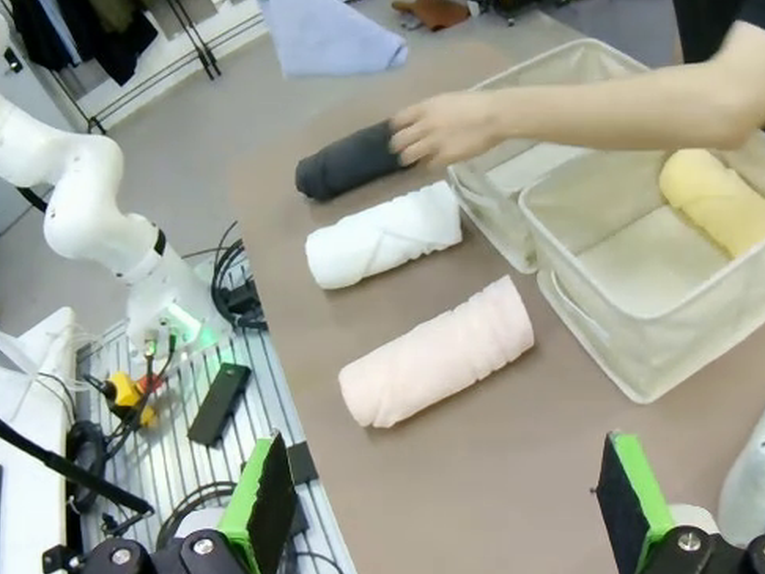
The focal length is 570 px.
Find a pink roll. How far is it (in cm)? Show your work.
Location: (455, 349)
Edge pixels: (350, 408), (524, 310)
Apparent size = √((524 − 350)² + (408 − 310)²) = 200 px
Physical size ≈ 20.8 cm
Depth = focal length × physical size / apparent size = 570 × 20.8 / 200 = 59.3 cm
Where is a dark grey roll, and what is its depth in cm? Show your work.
Location: (361, 158)
Edge pixels: (336, 141), (356, 186)
Apparent size = √((356 − 336)² + (186 − 141)²) = 49 px
Physical size ≈ 7.8 cm
Depth = focal length × physical size / apparent size = 570 × 7.8 / 49 = 90.7 cm
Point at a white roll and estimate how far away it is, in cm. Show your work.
Location: (413, 225)
Edge pixels: (308, 266), (458, 208)
Apparent size = √((458 − 308)² + (266 − 208)²) = 161 px
Physical size ≈ 20.9 cm
Depth = focal length × physical size / apparent size = 570 × 20.9 / 161 = 74.0 cm
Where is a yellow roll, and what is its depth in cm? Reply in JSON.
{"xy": [713, 197], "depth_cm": 60.3}
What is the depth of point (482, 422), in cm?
60.2
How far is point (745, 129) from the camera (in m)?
0.465
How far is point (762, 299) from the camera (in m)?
0.527
